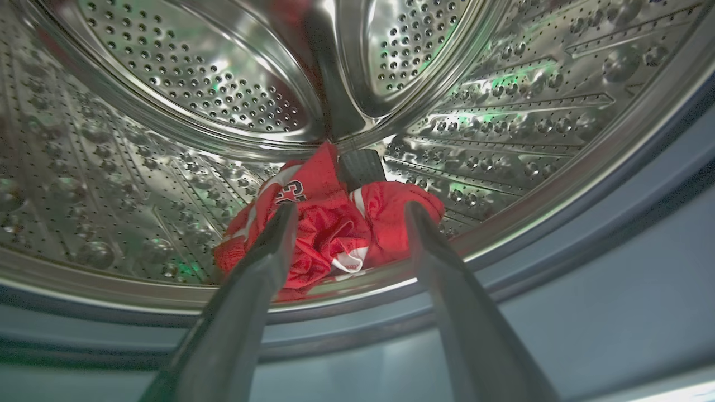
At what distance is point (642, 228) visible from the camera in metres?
0.123

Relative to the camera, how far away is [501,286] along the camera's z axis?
0.169m

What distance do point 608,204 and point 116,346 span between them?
267 millimetres

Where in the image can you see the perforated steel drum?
[184, 89]

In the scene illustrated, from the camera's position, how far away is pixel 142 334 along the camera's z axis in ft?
0.480

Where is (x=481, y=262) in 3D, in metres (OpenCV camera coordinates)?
(0.083, 0.047, 0.182)

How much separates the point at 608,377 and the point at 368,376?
0.410 ft

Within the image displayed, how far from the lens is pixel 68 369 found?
0.372 ft

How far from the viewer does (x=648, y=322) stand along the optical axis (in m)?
0.113

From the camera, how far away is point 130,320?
0.147 m

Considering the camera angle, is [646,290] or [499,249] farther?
[499,249]

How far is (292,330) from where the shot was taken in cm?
19.1

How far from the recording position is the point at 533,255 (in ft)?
0.536

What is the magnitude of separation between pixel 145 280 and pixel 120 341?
3.7 cm

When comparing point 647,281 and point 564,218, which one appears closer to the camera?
point 647,281

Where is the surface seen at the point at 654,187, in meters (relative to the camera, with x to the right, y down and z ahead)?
(0.141, -0.002, 0.122)
